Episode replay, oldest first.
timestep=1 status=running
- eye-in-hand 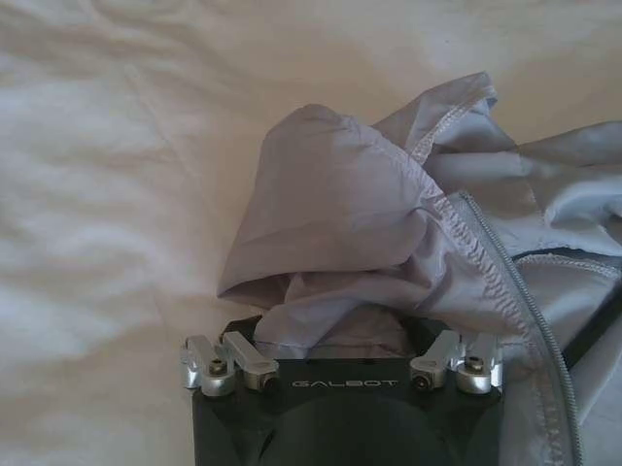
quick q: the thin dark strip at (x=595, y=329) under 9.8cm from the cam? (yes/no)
No.
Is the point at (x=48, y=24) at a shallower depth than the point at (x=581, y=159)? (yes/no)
No.
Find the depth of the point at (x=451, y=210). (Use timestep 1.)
It's 21.5cm away.
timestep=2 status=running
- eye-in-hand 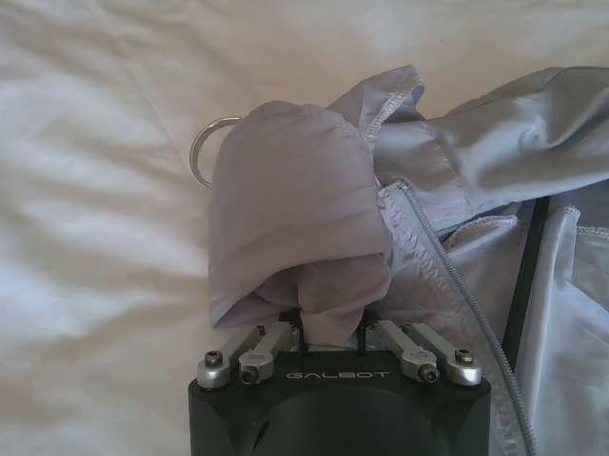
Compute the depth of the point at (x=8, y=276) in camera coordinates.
Its depth is about 21.4cm.
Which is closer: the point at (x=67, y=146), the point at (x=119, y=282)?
The point at (x=119, y=282) is closer to the camera.
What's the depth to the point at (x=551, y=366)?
I'd estimate 19.4cm.
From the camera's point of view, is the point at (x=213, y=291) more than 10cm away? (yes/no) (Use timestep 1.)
Yes.
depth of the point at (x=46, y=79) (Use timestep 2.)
I'd say 29.6cm.
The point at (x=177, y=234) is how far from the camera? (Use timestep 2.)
23.2cm.
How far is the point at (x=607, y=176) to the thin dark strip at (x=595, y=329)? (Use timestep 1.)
Best guess: 10.1cm.
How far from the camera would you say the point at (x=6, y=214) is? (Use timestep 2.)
Approximately 23.4cm.
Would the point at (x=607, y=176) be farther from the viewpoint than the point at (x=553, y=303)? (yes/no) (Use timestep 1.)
Yes.
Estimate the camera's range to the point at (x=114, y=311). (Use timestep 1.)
21.4cm from the camera.
